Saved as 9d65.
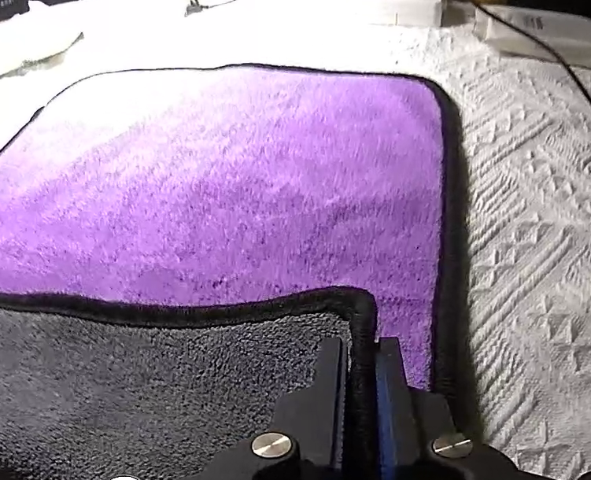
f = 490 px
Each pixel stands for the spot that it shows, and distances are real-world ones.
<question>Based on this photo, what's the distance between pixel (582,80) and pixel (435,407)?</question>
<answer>327 millimeters</answer>
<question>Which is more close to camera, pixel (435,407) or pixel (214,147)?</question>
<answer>pixel (435,407)</answer>
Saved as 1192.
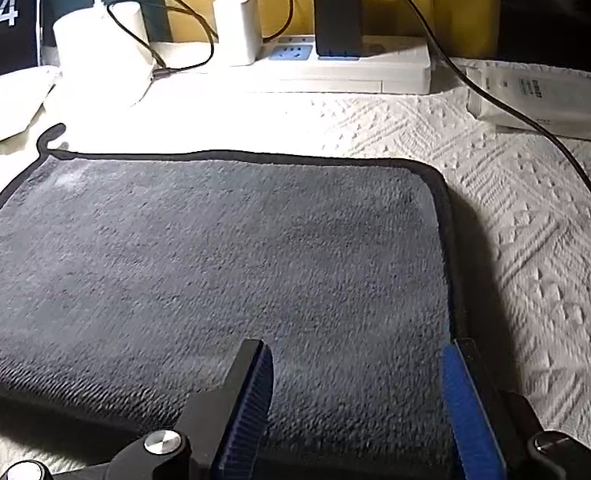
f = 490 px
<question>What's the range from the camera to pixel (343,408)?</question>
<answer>167 millimeters</answer>
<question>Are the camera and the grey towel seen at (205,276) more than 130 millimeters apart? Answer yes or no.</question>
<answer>yes</answer>
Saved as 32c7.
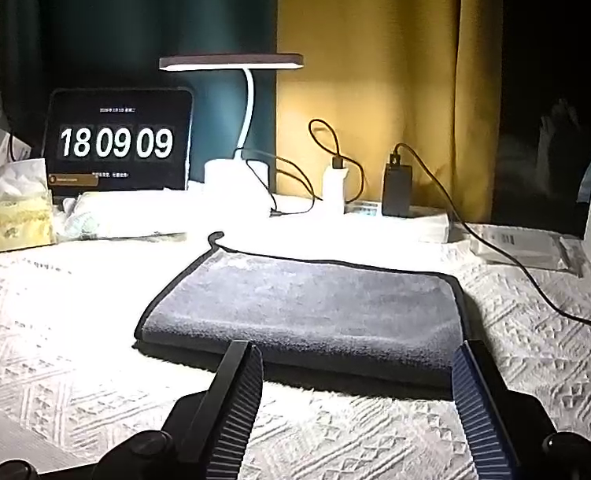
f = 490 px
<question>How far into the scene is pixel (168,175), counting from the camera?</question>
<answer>722 millimeters</answer>
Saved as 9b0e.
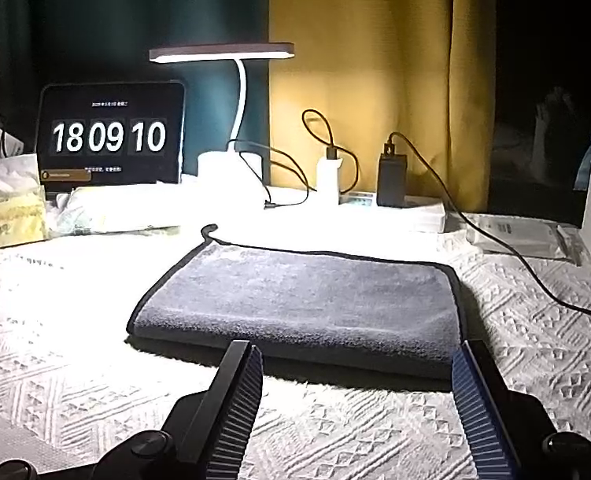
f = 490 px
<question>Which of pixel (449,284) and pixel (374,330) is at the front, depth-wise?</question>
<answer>pixel (374,330)</answer>
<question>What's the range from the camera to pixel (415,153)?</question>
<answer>641 millimeters</answer>
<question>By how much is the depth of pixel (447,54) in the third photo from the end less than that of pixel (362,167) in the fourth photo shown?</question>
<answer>277 millimeters</answer>
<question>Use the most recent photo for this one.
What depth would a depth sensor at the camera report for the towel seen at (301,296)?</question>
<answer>475 millimeters</answer>
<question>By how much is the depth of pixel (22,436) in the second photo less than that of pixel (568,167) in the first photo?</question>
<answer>46 millimeters</answer>
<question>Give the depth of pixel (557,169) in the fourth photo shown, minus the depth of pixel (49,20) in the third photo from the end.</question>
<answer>191 millimeters</answer>
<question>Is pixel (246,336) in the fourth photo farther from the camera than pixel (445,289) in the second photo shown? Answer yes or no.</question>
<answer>yes</answer>
